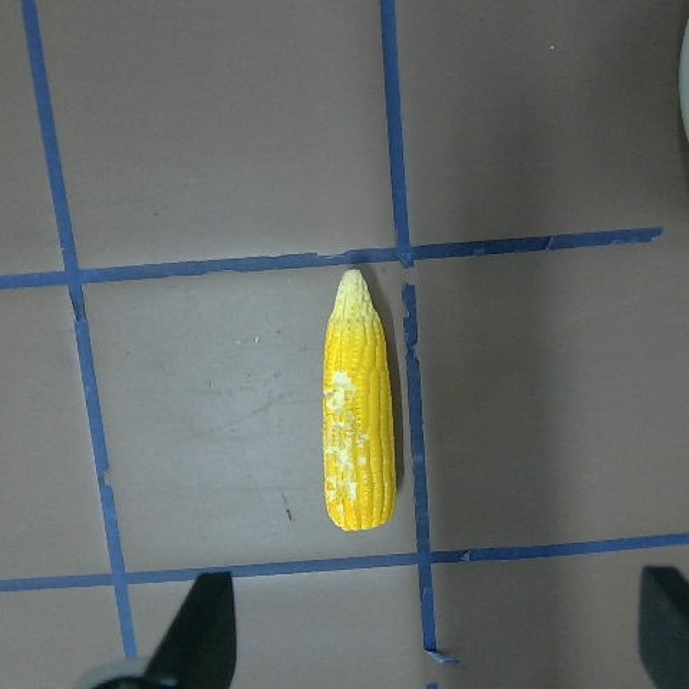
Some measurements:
<question>In this wrist-cam shot, is the corn at (358, 438) on the left or the right side of the fingers?
A) left
B) right</question>
<answer>A</answer>
<question>would 50 centimeters of forward travel leave the gripper short of the corn at (358, 438)
A) No
B) Yes</question>
<answer>A</answer>
